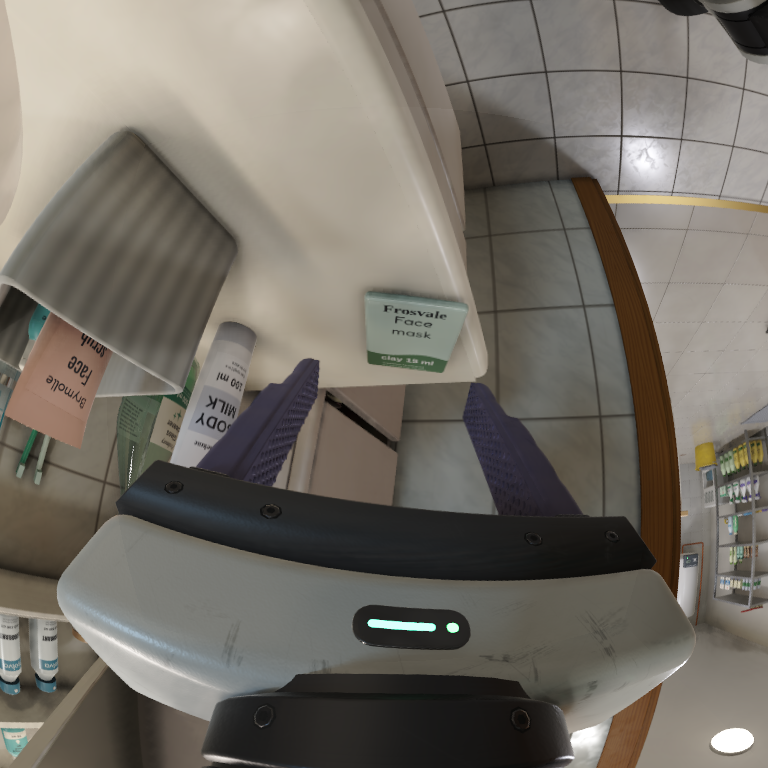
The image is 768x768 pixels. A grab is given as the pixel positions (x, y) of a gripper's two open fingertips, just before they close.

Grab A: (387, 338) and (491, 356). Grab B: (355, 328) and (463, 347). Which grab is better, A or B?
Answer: B

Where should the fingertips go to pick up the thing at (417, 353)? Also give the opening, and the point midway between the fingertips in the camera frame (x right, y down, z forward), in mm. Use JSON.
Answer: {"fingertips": [[353, 328], [467, 341]], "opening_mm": 90, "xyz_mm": [21, -39, 272]}

